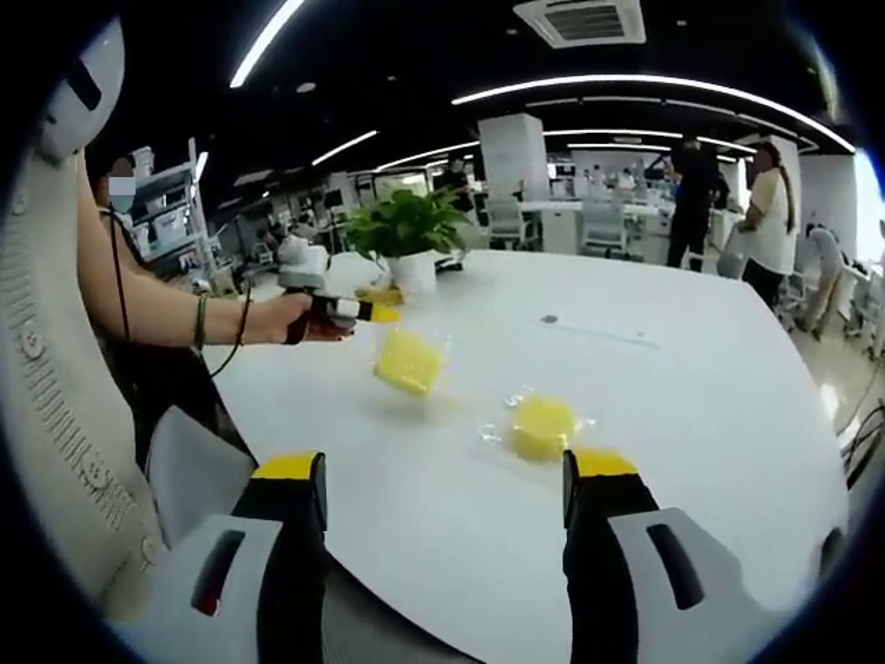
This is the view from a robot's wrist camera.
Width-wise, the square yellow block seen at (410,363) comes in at 86 mm.
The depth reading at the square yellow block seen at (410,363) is 408 mm.
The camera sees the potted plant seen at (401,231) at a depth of 736 mm.
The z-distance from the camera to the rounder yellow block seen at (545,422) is 323 mm.
